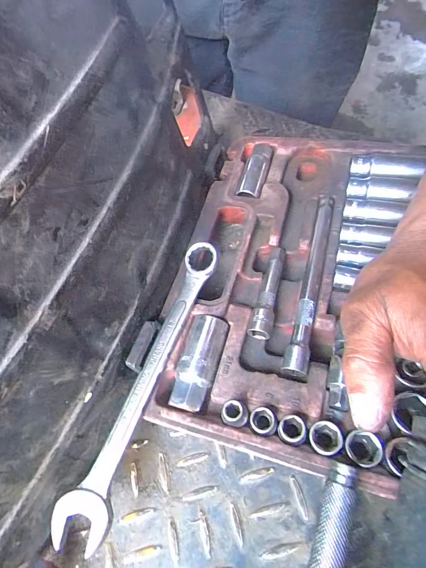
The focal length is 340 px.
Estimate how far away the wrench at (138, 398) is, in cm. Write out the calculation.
Edges: (212, 244), (58, 552)
Actual span across the line of sight ≈ 22.2 cm
Span in pixels = √((212 - 58)² + (552 - 244)²) = 344 px
Depth = focal length × actual span / span in pixels = 340 × 22.2 / 344 = 21.9 cm
